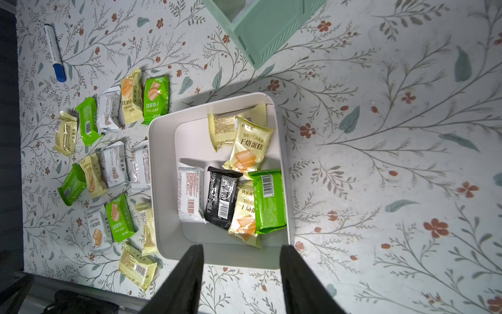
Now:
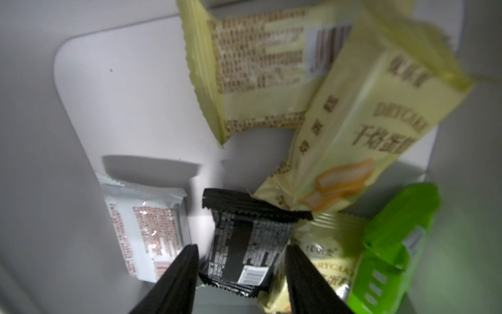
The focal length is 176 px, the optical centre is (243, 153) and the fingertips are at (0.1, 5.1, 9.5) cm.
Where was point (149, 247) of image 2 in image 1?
[187, 191]
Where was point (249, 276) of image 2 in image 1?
[222, 208]
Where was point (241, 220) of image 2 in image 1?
[217, 174]
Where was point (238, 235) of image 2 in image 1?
[217, 180]
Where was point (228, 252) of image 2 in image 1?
[214, 189]
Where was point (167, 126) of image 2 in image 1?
[201, 147]
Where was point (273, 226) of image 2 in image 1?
[229, 178]
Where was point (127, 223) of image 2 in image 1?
[182, 180]
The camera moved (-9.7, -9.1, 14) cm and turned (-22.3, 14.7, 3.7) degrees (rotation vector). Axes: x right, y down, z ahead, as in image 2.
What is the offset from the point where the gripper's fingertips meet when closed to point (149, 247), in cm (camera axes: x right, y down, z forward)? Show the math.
Same point in image 1: (187, 191)
Lens distortion: small
Corrected for the turn = (187, 191) rotated by (22.3, -14.7, -3.7) degrees = (133, 127)
Parallax in y = 127 - 247 = -120 px
Pixels from centre = 127 - 153 = -26 px
Depth = (focal length * move down - pixels from centre * move ahead) / parallax = (176 * (-9.1) - (-26) * 14) / (-120) = (-1601.6 - (-364)) / (-120) = -1237.6 / (-120) = 10.3 cm
Right of the camera: about -5.5 cm
Down from the camera: about 5.1 cm
Offset = (right, down, depth) - fingertips = (-5.5, 5.1, 10.3) - (0.1, 5.1, 9.5) = (-5.6, 0.0, 0.8) cm
Between the fingers? no
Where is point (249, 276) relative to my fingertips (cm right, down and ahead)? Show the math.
Same point in image 1: (222, 208)
Lens distortion: small
Corrected for the turn = (222, 208) rotated by (22.3, -14.7, -3.7) degrees = (177, 141)
Parallax in y = 141 - 276 = -135 px
Pixels from centre = 141 - 153 = -12 px
Depth = (focal length * move down - pixels from centre * move ahead) / parallax = (176 * (-9.1) - (-12) * 14) / (-135) = (-1601.6 - (-168)) / (-135) = -1433.6 / (-135) = 10.6 cm
Right of the camera: about 0.4 cm
Down from the camera: about 6.9 cm
Offset = (right, down, depth) - fingertips = (0.4, 6.9, 10.6) - (0.1, 5.1, 9.5) = (0.3, 1.8, 1.1) cm
Between the fingers? no
